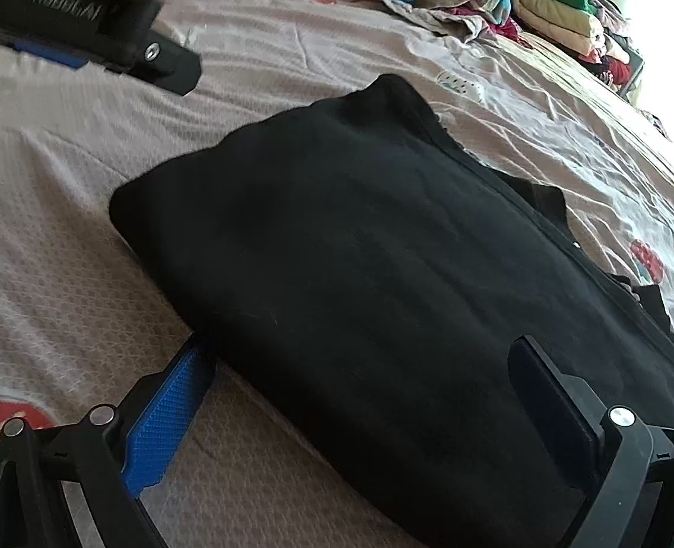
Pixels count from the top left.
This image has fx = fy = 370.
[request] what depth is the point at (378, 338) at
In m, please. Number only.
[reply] 0.121
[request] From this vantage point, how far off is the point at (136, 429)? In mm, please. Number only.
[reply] 68
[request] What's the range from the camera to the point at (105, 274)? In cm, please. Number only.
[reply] 12.4
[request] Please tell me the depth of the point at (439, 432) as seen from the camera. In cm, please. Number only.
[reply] 10.6
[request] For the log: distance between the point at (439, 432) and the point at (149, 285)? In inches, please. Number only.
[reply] 4.6
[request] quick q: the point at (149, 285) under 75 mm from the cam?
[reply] no
